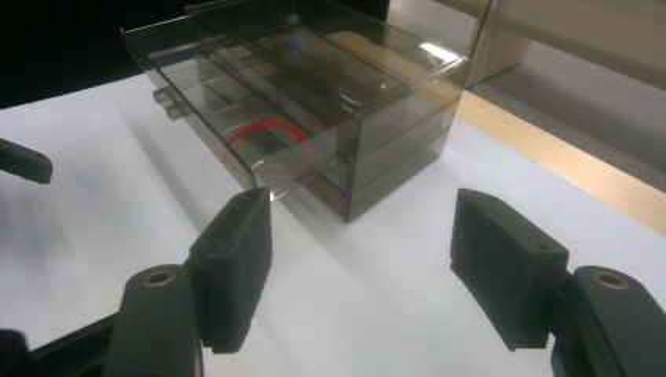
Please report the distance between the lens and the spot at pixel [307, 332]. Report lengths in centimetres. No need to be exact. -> About 22 cm from the camera.
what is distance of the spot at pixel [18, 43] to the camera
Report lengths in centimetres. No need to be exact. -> Approximately 66 cm.
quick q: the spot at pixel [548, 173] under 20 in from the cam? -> Yes.
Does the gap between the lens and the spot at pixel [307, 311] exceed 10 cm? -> Yes.
